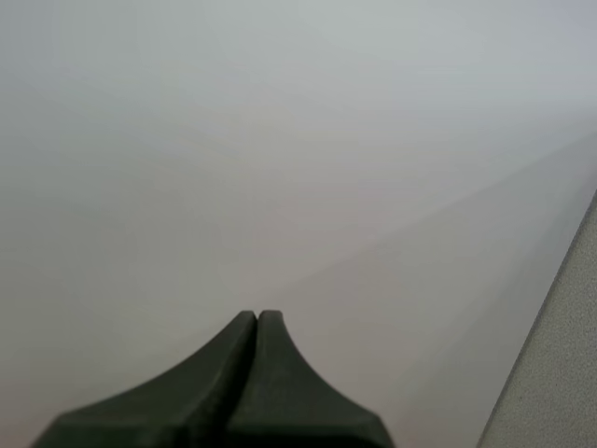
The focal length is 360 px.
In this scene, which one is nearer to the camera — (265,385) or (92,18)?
(265,385)

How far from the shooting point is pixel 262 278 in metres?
0.42

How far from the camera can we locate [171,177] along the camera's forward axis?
0.36m

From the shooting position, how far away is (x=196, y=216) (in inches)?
15.14

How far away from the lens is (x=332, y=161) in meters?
0.38

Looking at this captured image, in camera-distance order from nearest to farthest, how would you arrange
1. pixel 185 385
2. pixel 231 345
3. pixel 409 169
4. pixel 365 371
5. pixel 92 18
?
pixel 185 385
pixel 231 345
pixel 92 18
pixel 409 169
pixel 365 371

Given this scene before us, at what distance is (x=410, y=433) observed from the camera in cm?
55.2

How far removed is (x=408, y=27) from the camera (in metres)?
0.33

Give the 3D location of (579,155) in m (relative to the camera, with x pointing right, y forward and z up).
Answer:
(0.311, 0.399, 0.081)

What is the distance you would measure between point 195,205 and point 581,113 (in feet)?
1.38

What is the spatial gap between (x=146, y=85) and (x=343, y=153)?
19.8cm

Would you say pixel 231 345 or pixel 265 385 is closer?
pixel 265 385

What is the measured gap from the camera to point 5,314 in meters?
0.41

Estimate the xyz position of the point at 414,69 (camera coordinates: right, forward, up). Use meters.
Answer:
(0.110, 0.348, 0.153)

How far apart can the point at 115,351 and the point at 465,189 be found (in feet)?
1.51

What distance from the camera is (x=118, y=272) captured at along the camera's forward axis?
0.40 metres

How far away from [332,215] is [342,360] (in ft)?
0.69

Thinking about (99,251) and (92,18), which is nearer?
(92,18)

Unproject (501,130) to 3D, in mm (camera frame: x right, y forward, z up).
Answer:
(212, 379, 103)

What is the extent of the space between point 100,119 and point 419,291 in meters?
0.40

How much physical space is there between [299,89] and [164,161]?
151mm

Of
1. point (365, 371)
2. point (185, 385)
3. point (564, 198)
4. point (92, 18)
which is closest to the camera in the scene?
point (185, 385)

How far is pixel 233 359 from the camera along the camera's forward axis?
8.4 centimetres
